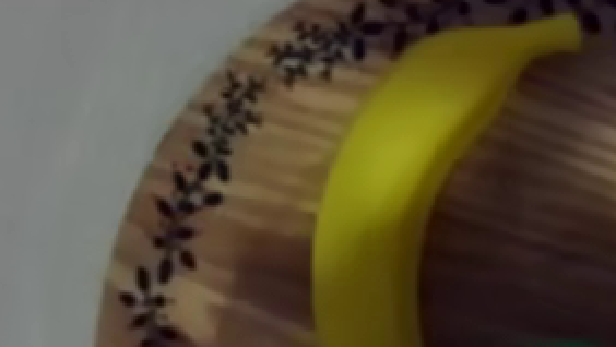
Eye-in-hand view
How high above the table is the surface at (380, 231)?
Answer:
about 3.4cm
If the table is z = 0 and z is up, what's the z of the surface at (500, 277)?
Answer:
about 0.0cm
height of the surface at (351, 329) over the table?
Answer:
about 3.4cm
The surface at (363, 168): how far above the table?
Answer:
about 3.7cm
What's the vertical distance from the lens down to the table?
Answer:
about 26.2cm
